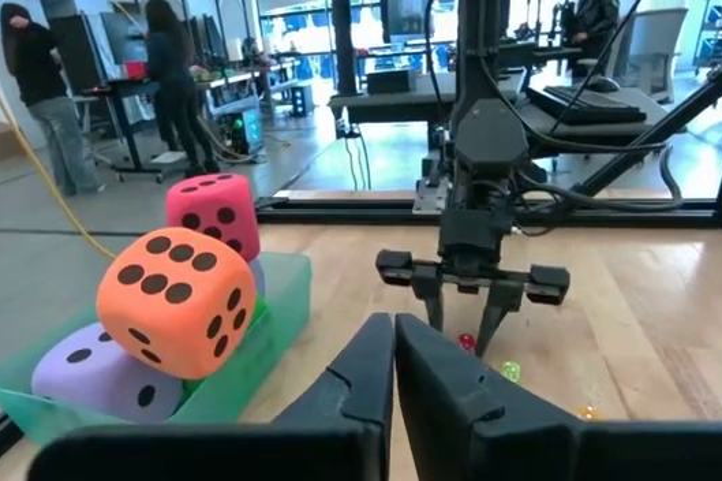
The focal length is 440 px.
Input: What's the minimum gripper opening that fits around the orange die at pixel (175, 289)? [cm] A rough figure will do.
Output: About 10 cm
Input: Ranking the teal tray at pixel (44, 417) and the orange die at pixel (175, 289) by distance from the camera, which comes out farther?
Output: The teal tray
